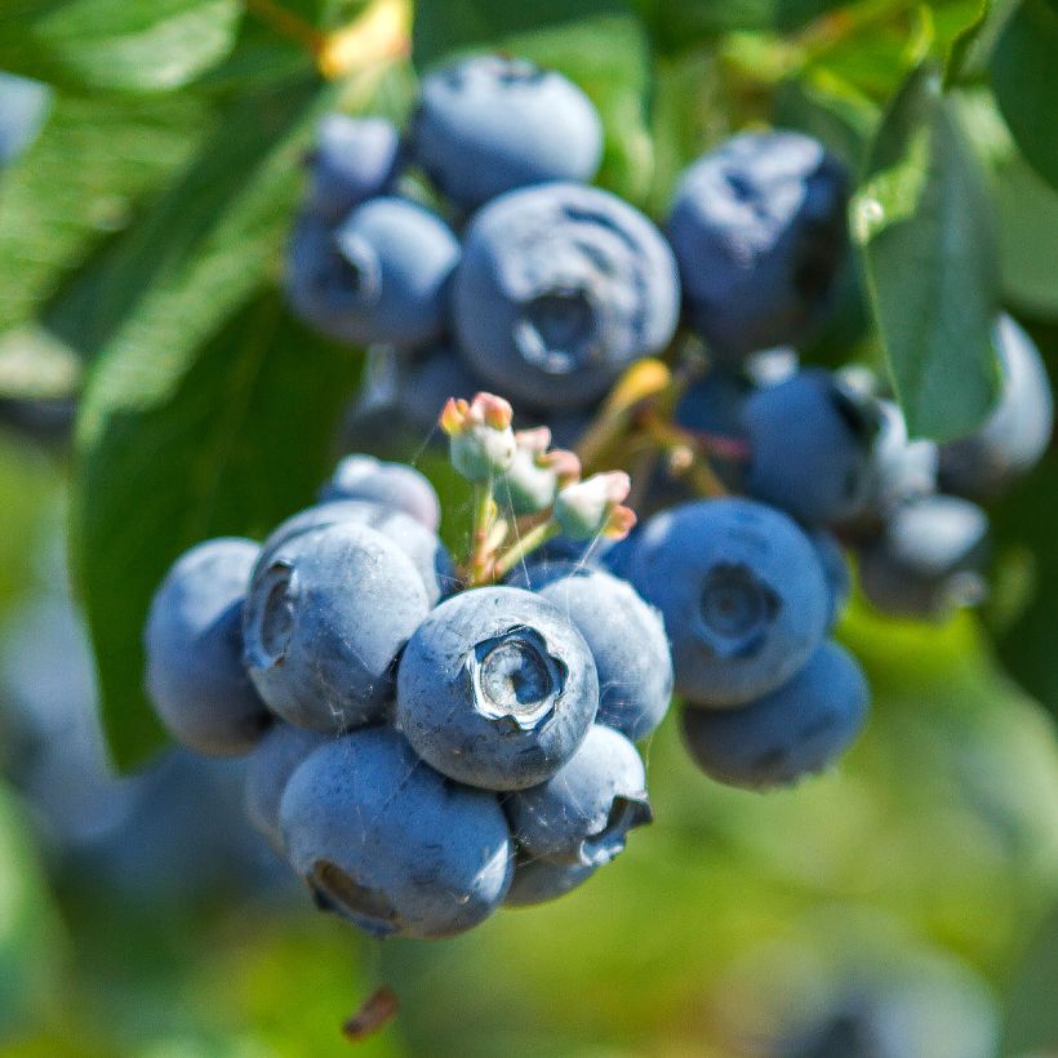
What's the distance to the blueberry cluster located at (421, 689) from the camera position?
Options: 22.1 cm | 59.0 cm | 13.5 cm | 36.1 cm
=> 13.5 cm
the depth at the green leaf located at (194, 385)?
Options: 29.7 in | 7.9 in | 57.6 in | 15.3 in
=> 7.9 in
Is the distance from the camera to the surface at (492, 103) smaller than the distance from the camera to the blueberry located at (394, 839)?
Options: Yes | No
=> No
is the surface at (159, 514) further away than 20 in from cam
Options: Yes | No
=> No
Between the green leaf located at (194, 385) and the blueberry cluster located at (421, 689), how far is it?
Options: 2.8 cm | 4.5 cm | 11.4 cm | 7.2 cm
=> 7.2 cm
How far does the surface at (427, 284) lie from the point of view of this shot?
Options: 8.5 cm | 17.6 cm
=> 17.6 cm
